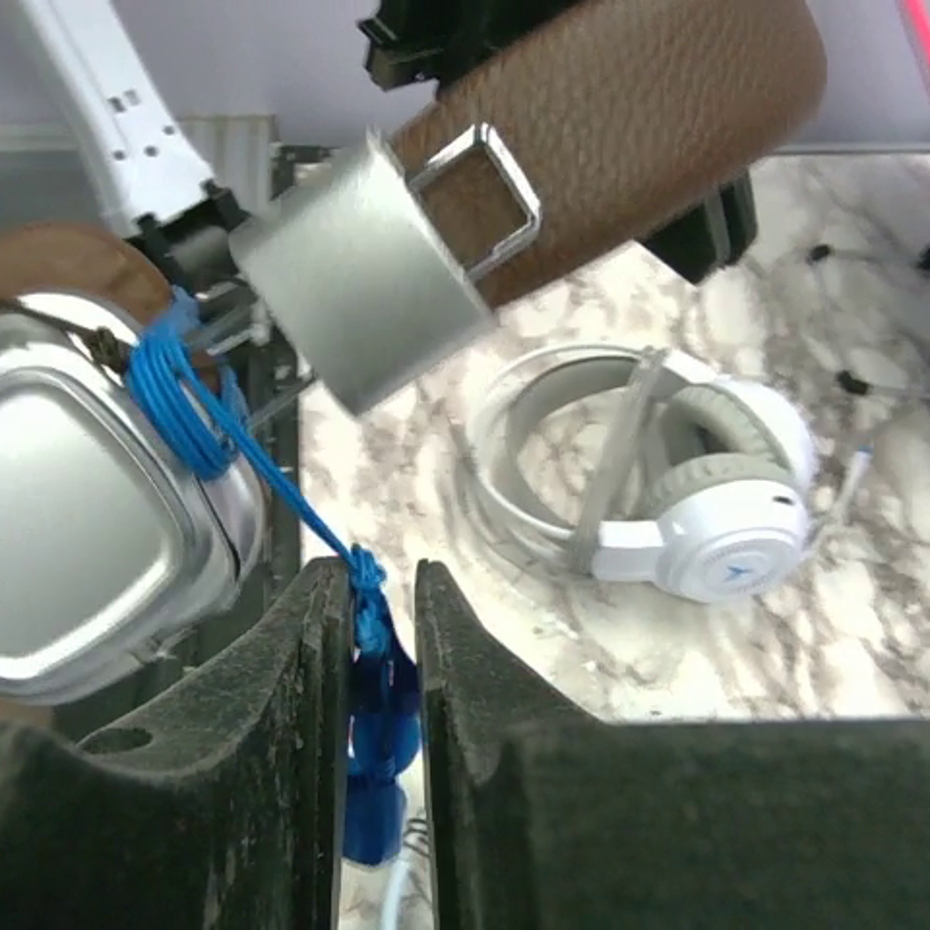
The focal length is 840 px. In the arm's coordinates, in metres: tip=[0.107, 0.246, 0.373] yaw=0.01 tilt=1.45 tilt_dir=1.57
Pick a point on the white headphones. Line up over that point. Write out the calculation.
White headphones: pixel (713, 543)
Going straight down, the gripper lands at: (368, 871)
Offset right in the picture ≈ 0.192 m
Offset up in the picture ≈ 0.159 m
Picture right, in the arm's axes = (cos(yaw), sin(yaw)) = (cos(0.01), sin(0.01)) = (1.000, 0.010)
Picture up, in the arm's axes = (-sin(yaw), cos(yaw)) = (-0.010, 1.000)
Move = offset right * picture right + offset up * picture up = 0.192 * (1.000, 0.010) + 0.159 * (-0.010, 1.000) = (0.190, 0.161) m
Goal = tip + move = (0.107, 0.246) + (0.190, 0.161) = (0.297, 0.407) m
Length of the move = sqrt(0.190^2 + 0.161^2) = 0.249 m
Lined up already (within 0.02 m)? 0.249 >= 0.02, so no
